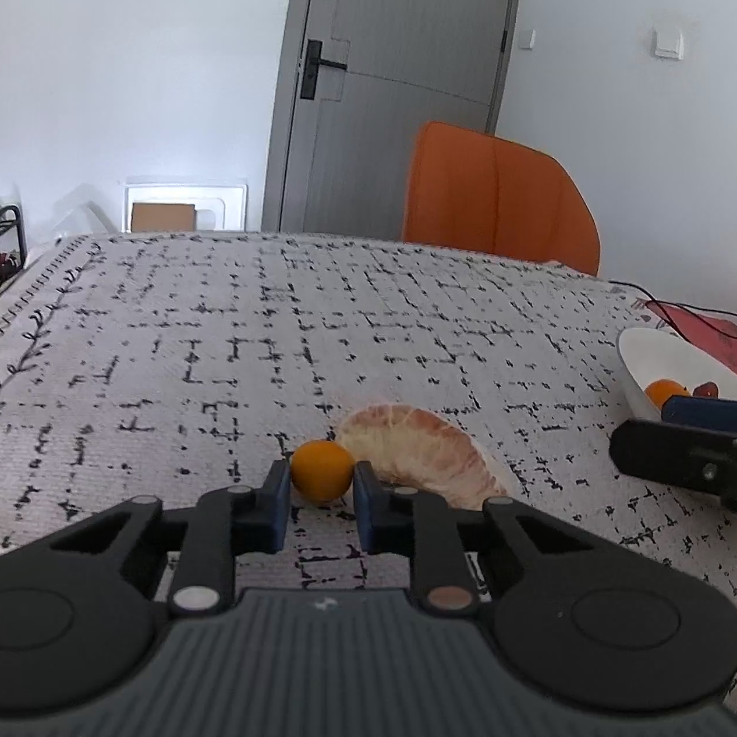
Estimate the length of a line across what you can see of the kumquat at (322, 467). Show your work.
True size ~ 2.3 cm
Opposite edges: (322, 440), (322, 505)
Size in pixels = 505 - 440 = 65 px
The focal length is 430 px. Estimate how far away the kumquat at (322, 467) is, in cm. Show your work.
Depth = focal length * true size / size in pixels = 430 * 2.3 / 65 = 15.2 cm
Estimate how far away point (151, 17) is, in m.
1.045
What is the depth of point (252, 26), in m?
1.145
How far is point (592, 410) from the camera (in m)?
0.245
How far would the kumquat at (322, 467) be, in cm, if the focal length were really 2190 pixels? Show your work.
Depth = focal length * true size / size in pixels = 2190 * 2.3 / 65 = 77.5 cm
